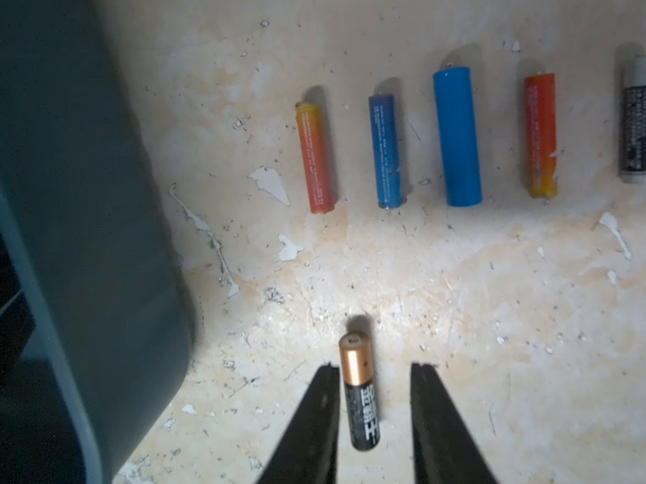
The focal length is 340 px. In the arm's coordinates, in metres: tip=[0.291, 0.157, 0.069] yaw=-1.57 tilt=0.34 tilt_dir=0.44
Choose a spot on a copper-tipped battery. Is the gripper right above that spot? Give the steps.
Copper-tipped battery: at (354, 344)
Where the gripper would land: (381, 290)
Error right in the picture ~ -0.011 m
Error up in the picture ~ -0.020 m
Picture right, in the arm's axes = (cos(yaw), sin(yaw)) = (cos(-1.57), sin(-1.57)) = (0.001, -1.000)
Picture up, in the arm's axes = (-sin(yaw), cos(yaw)) = (1.000, 0.001)
Move = error right * picture right + error up * picture up = -0.011 * (0.001, -1.000) + (-0.020) * (1.000, 0.001) = (-0.020, 0.011) m
Goal = tip + move = (0.291, 0.157) + (-0.020, 0.011) = (0.271, 0.168) m
Distance to move = sqrt((-0.020)**2 + 0.011**2) = 0.023 m
Lined up (within 0.02 m)? 0.023 >= 0.02, so no
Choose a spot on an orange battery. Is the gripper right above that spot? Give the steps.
Orange battery: at (306, 112)
Where the gripper would land: (381, 290)
Error right in the picture ~ -0.030 m
Error up in the picture ~ 0.072 m
Picture right, in the arm's axes = (cos(yaw), sin(yaw)) = (cos(-1.57), sin(-1.57)) = (0.001, -1.000)
Picture up, in the arm's axes = (-sin(yaw), cos(yaw)) = (1.000, 0.001)
Move = error right * picture right + error up * picture up = -0.030 * (0.001, -1.000) + 0.072 * (1.000, 0.001) = (0.072, 0.030) m
Goal = tip + move = (0.291, 0.157) + (0.072, 0.030) = (0.363, 0.187) m
Distance to move = sqrt(0.072**2 + 0.030**2) = 0.078 m
Lined up (within 0.02 m)? 0.078 >= 0.02, so no
